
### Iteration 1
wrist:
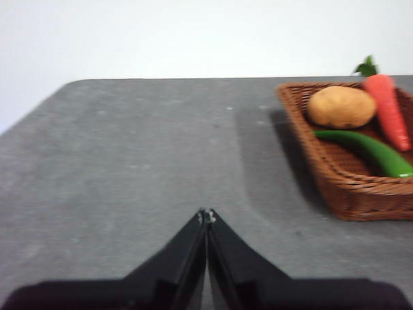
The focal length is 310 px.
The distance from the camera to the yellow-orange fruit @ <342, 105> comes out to 17.5 inches.
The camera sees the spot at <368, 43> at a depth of 28.5 inches.
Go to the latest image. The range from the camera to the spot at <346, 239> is 11.5 inches.

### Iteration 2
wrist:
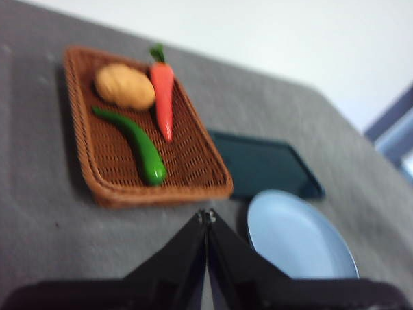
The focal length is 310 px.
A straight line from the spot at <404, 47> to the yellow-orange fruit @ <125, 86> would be 46.4 inches long.
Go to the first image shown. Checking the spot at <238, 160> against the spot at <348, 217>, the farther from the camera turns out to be the spot at <238, 160>.
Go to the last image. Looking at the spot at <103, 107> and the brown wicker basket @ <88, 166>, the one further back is the spot at <103, 107>.

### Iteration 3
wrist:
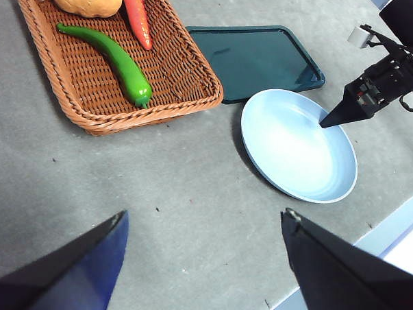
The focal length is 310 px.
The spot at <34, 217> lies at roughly 11.8 inches from the camera.
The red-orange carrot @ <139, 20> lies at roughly 17.7 inches from the camera.

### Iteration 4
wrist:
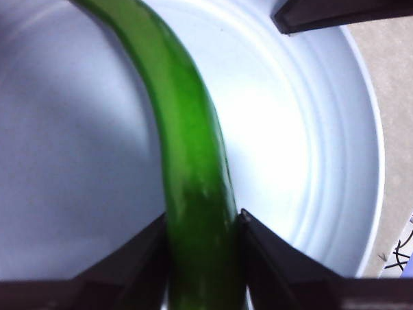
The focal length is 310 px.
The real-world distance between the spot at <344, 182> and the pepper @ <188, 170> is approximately 6.3 inches.
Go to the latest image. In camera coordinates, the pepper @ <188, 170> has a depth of 4.5 inches.
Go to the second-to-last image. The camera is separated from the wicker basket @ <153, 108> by 13.2 inches.
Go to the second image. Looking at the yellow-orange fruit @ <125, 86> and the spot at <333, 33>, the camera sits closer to the yellow-orange fruit @ <125, 86>.
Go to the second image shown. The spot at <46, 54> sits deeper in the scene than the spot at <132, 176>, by 4.4 inches.
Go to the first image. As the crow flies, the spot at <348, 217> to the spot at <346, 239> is 1.0 inches.
